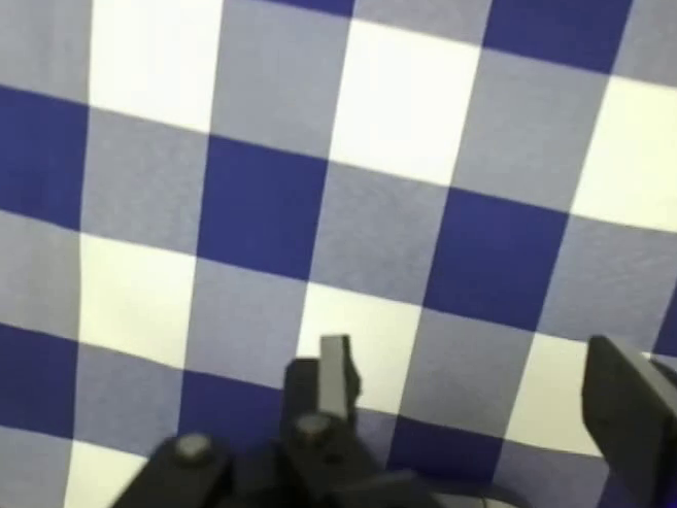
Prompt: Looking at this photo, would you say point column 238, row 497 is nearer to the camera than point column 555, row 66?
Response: Yes.

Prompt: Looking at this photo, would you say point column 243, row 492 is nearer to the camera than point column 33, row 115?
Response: Yes.

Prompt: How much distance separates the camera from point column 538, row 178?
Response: The camera is separated from point column 538, row 178 by 24.5 centimeters.

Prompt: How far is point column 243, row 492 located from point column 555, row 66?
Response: A straight line from point column 243, row 492 to point column 555, row 66 would be 17.3 centimeters long.

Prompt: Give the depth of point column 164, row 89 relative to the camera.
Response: The depth of point column 164, row 89 is 24.7 centimeters.

